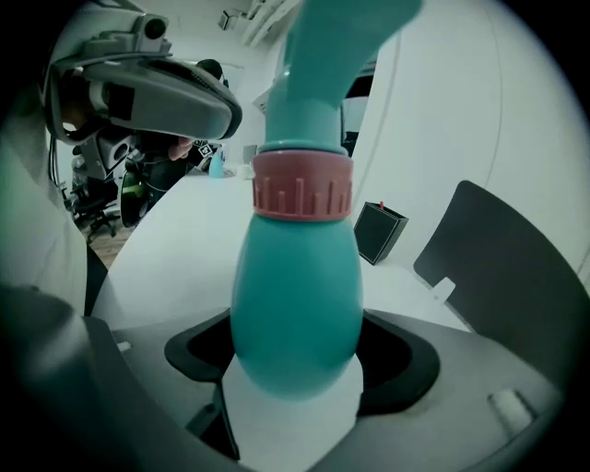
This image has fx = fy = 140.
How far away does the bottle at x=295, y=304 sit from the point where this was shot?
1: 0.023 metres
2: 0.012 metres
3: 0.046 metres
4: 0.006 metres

3

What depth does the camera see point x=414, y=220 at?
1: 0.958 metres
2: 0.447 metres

2

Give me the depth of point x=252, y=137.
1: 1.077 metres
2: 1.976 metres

2

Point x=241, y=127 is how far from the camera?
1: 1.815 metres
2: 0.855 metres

1

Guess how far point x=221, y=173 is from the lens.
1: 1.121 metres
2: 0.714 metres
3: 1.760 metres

2

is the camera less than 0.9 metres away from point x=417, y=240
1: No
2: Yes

2

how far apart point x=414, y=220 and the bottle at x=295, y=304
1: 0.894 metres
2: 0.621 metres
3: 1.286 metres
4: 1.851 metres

2

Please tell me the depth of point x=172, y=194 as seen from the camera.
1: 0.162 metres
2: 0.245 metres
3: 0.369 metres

3

